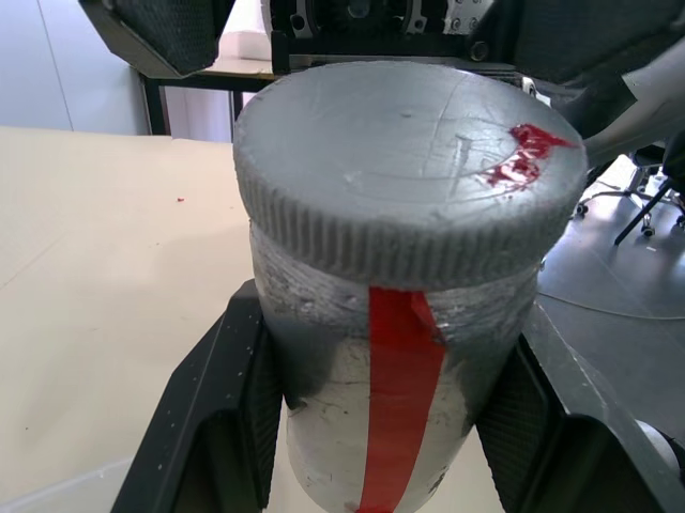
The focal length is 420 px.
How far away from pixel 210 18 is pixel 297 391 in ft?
0.25

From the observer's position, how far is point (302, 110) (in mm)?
63

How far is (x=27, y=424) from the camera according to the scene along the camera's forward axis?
214 mm

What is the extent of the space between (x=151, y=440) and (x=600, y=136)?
11.55 inches

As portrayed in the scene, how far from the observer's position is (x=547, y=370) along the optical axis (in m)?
0.06

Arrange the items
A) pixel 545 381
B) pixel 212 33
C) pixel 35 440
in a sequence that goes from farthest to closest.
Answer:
1. pixel 35 440
2. pixel 212 33
3. pixel 545 381

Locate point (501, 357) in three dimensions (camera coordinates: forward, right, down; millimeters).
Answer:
(64, 24, 15)

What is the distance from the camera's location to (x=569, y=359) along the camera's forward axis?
6.4 centimetres

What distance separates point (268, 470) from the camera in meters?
0.07

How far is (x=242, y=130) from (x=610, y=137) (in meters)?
0.28

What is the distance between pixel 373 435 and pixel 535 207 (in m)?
0.04

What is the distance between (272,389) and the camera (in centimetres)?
7.2

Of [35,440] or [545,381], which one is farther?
[35,440]

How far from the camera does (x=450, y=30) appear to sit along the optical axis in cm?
11.3

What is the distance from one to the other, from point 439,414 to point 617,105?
0.26 m

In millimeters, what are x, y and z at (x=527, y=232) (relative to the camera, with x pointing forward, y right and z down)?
(53, 23, -3)

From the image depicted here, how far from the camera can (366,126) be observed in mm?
61

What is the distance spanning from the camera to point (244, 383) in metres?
0.06

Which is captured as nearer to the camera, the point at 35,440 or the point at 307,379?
the point at 307,379

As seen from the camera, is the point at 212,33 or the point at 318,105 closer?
the point at 318,105

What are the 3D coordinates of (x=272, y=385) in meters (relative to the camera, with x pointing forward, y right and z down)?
(0.072, -0.012, 0.022)

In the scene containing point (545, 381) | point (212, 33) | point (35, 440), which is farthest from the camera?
point (35, 440)
